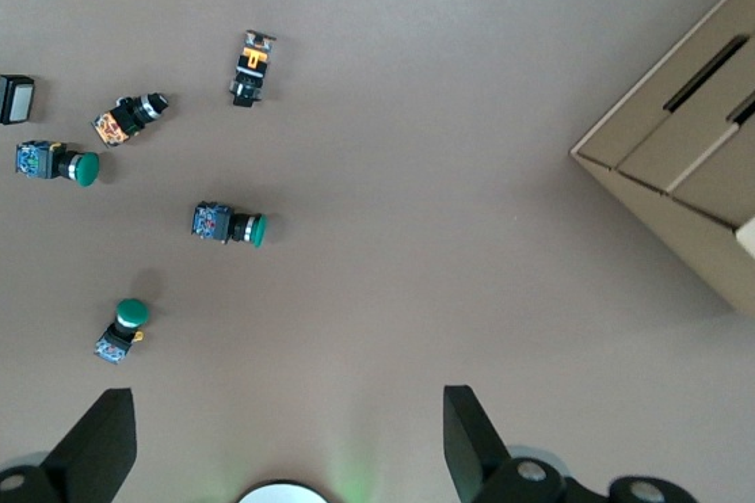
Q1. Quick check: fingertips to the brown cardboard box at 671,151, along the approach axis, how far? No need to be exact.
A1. About 11 inches along the axis.

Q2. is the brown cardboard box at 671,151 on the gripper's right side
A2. Yes.

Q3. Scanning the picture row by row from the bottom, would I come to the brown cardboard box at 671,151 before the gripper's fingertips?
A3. No.

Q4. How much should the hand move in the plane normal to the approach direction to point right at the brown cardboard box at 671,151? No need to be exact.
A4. It's 12 inches to the right and 3 inches up.

